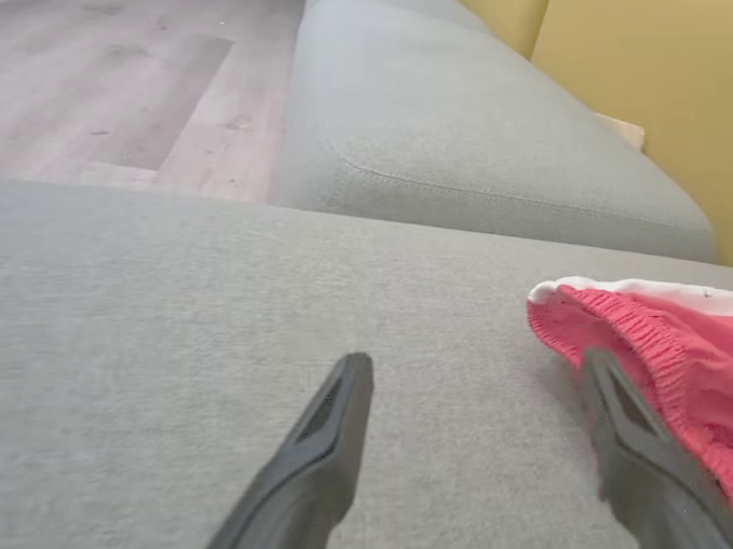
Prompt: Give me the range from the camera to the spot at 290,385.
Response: 225mm

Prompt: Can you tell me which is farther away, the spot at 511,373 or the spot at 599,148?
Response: The spot at 599,148

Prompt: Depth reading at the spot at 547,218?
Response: 596mm

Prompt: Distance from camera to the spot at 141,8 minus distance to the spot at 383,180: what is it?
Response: 1828mm

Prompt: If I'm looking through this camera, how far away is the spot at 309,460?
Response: 80mm

